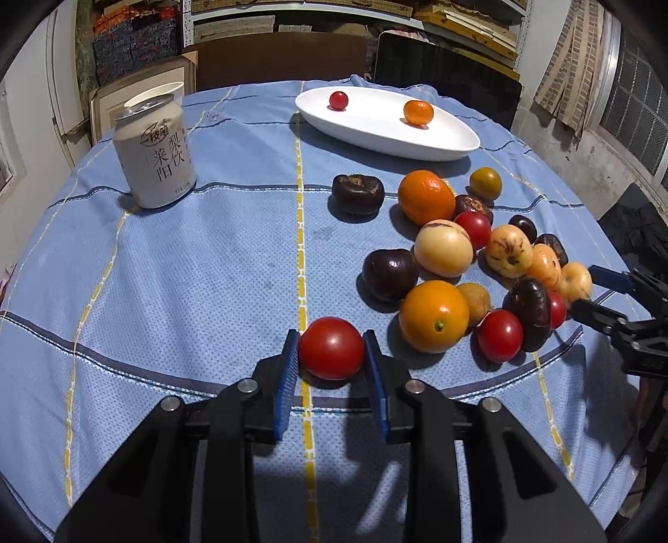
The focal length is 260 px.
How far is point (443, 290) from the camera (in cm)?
11.5
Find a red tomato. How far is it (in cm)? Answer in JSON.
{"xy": [331, 349], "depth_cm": 10.4}
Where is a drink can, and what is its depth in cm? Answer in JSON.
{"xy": [156, 150], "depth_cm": 14.2}
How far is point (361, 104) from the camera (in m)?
0.354
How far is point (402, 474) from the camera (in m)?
0.091
